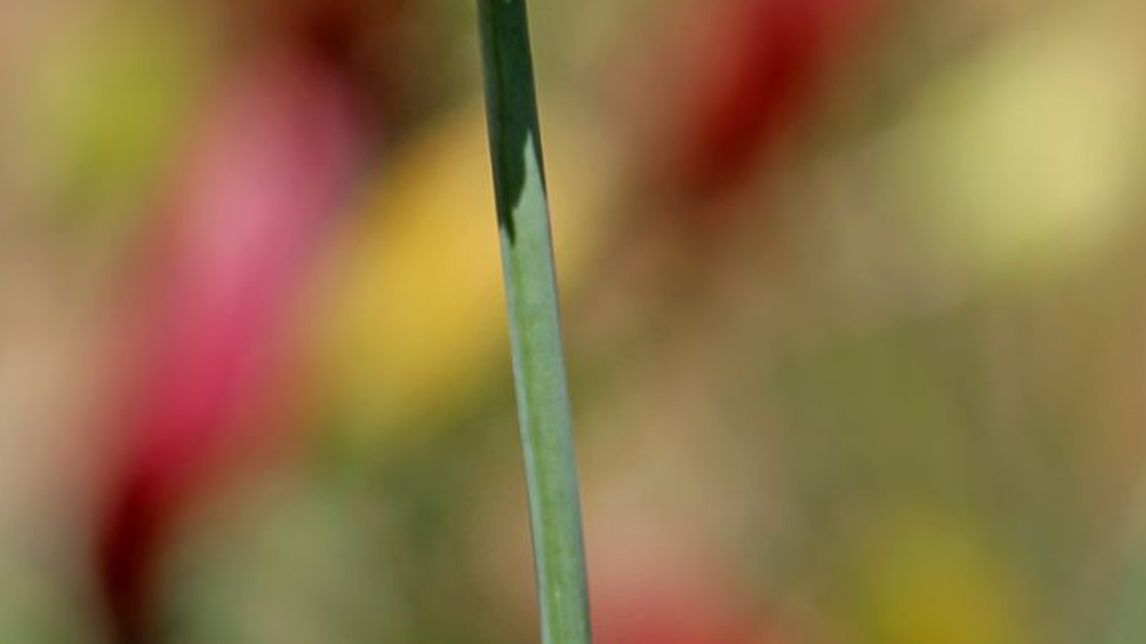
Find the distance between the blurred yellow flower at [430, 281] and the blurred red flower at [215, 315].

2.6 centimeters

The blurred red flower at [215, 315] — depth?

33.7 centimeters

